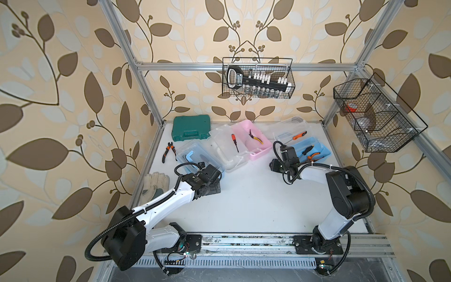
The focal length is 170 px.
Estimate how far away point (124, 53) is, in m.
0.864
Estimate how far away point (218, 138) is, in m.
1.067
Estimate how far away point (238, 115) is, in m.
1.217
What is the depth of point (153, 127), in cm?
119.4
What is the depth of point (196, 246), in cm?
74.2
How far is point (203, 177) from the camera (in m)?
0.652
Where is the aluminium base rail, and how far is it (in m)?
(242, 251), 0.745 m
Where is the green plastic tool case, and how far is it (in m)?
(185, 127), 1.158 m
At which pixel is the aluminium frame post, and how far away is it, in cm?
(123, 38), 82.4 cm
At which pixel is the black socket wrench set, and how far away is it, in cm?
(255, 85), 88.2 cm
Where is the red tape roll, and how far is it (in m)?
(351, 107), 0.819 m
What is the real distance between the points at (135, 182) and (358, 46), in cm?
137.9
